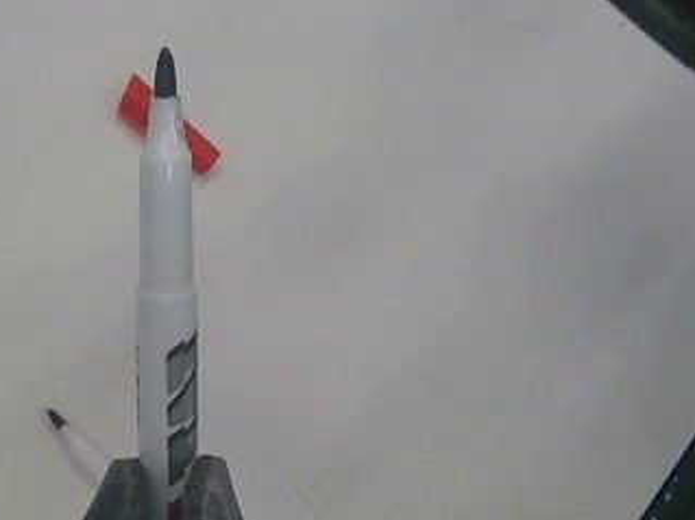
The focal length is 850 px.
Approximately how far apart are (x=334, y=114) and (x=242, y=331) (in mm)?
103

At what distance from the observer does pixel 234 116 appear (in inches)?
12.70

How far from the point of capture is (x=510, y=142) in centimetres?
40.4

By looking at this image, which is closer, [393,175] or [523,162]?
[393,175]

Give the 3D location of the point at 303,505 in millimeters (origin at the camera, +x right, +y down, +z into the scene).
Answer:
(-15, 86, 292)

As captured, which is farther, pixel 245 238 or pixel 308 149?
pixel 308 149

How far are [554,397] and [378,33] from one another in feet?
0.566

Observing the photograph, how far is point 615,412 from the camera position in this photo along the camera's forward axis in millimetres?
393

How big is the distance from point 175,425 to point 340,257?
0.205 metres

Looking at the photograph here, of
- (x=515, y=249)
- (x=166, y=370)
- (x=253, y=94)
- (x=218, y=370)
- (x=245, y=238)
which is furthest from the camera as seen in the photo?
(x=515, y=249)

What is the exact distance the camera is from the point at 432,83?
38.6cm

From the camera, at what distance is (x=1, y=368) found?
0.247 metres

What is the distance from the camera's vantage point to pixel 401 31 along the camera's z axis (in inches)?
15.16

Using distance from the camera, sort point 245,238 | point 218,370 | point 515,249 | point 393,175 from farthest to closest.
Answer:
point 515,249 → point 393,175 → point 245,238 → point 218,370

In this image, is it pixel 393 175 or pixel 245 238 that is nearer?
pixel 245 238

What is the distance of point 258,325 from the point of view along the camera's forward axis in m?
0.303

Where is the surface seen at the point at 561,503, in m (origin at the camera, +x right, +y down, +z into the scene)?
(0.088, 0.102, 0.360)

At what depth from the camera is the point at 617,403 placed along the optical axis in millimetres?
396

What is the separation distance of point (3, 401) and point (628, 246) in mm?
304

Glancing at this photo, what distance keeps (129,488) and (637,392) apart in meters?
0.330

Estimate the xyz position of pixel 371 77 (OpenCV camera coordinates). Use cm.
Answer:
(0.9, -7.6, 36.7)

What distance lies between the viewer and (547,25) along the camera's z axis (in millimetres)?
442

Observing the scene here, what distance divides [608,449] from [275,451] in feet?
0.548
